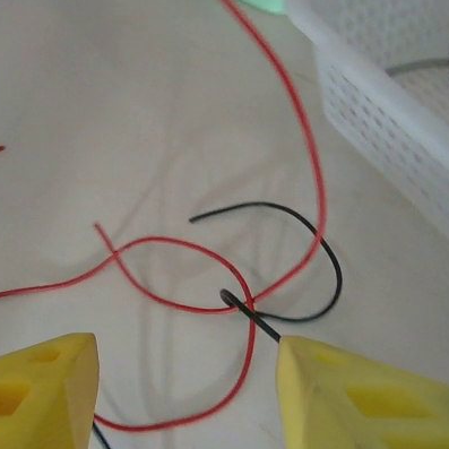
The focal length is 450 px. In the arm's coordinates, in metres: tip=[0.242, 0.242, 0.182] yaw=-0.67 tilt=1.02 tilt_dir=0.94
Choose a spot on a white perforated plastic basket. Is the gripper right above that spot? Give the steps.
White perforated plastic basket: pixel (389, 1)
Spot straight below the gripper: (206, 425)
Error right in the image ≈ 0.133 m
Error up in the image ≈ 0.256 m
Image right, in the arm's axes = (cos(yaw), sin(yaw)) = (cos(-0.67), sin(-0.67)) = (0.784, -0.621)
Image up, in the arm's axes = (-sin(yaw), cos(yaw)) = (0.621, 0.784)
Move = error right · image right + error up · image up = 0.133 · (0.784, -0.621) + 0.256 · (0.621, 0.784) = (0.263, 0.118) m
Target = tip + move = (0.242, 0.242) + (0.263, 0.118) = (0.505, 0.360) m
Length of the move = √(0.263² + 0.118²) = 0.288 m
Lined up (within 0.02 m)? 0.288 ≥ 0.02, so no
